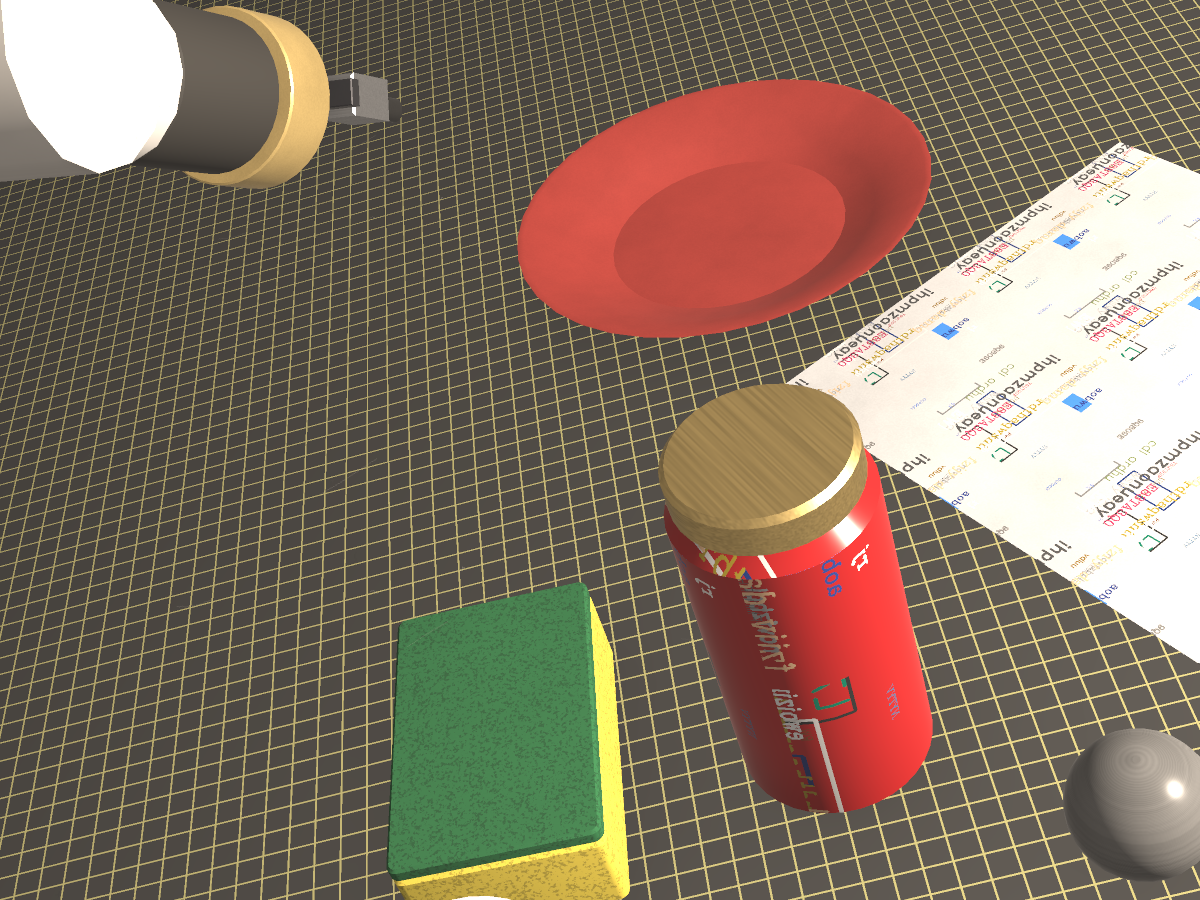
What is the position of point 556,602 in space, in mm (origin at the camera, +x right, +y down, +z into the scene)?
(-16, 54, 626)

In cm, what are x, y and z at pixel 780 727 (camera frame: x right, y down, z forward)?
(5.6, 8.6, 54.6)

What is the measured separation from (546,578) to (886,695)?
7.38 inches

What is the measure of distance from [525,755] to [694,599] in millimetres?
93

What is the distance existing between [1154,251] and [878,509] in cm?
29.5

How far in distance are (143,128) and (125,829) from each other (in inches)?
10.17

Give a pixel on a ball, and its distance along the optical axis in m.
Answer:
[1136,804], 0.506 m

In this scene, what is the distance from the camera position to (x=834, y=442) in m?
0.50

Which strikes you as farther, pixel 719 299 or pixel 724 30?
pixel 724 30

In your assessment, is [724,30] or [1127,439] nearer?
[1127,439]

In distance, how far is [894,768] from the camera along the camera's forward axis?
565 millimetres

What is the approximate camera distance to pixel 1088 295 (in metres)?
0.73

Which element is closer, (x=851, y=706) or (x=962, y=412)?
(x=851, y=706)

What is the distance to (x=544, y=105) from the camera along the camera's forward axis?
95.7 centimetres

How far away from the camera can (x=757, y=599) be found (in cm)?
50.4

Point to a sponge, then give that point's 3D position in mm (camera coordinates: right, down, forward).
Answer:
(507,754), at (-31, 101, 582)

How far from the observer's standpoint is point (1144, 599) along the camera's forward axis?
61.0cm

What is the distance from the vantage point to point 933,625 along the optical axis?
626 mm

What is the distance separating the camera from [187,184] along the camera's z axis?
1.00m
